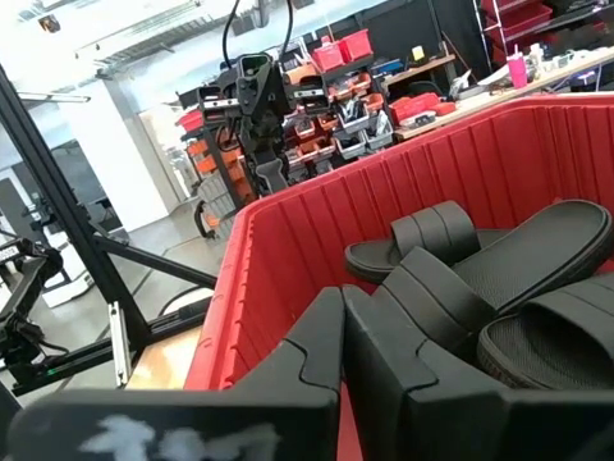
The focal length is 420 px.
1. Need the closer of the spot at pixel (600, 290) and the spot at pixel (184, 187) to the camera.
Between the spot at pixel (184, 187) and the spot at pixel (600, 290), the nearer to the camera turns out to be the spot at pixel (600, 290).
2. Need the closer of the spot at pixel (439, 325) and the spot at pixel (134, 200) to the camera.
Between the spot at pixel (134, 200) and the spot at pixel (439, 325), the nearer to the camera turns out to be the spot at pixel (439, 325).
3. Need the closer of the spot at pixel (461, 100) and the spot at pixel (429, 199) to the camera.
Between the spot at pixel (429, 199) and the spot at pixel (461, 100), the nearer to the camera turns out to be the spot at pixel (429, 199).
